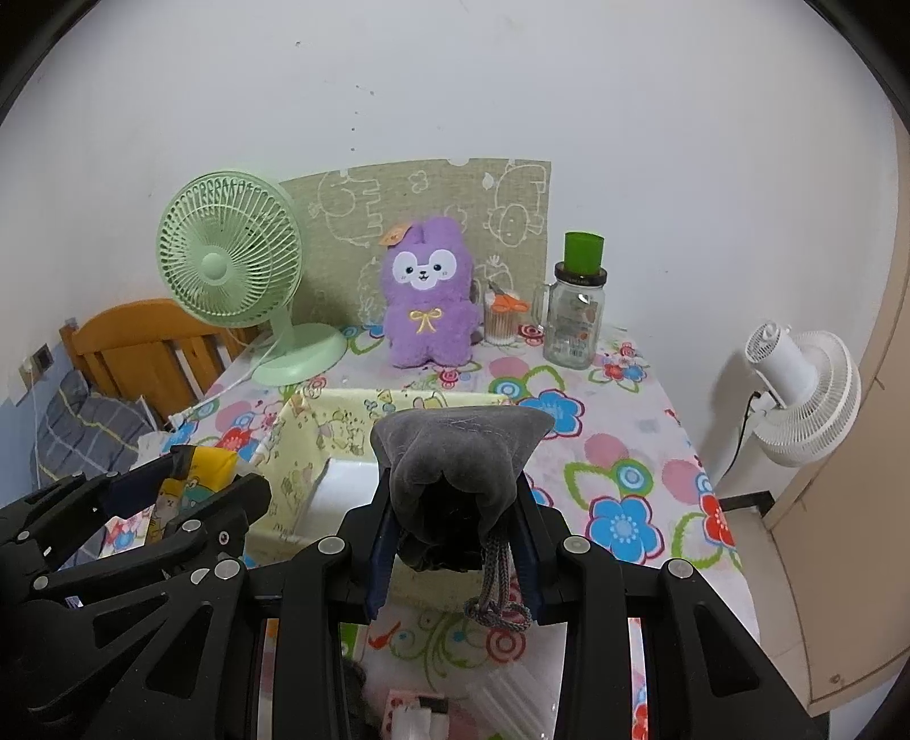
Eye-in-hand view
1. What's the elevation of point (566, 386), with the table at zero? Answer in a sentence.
Point (566, 386) is 0.0 cm above the table.
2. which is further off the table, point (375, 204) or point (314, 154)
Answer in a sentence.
Of point (375, 204) and point (314, 154), point (314, 154) is higher.
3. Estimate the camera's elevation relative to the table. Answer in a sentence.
The camera is 27.8 cm above the table.
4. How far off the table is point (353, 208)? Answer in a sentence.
Relative to the table, the height of point (353, 208) is 21.4 cm.
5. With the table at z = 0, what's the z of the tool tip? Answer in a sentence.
The fingertips are 17.0 cm off the table.
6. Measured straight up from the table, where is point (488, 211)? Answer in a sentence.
Point (488, 211) is 19.4 cm above the table.
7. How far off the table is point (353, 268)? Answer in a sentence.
Relative to the table, the height of point (353, 268) is 10.8 cm.
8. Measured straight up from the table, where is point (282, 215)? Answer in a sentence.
Point (282, 215) is 24.3 cm above the table.
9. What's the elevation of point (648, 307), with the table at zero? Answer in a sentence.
Relative to the table, the height of point (648, 307) is 4.2 cm.
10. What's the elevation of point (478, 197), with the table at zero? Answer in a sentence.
Measured up from the table, point (478, 197) is at 21.7 cm.
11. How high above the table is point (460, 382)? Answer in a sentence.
Measured up from the table, point (460, 382) is at 0.0 cm.
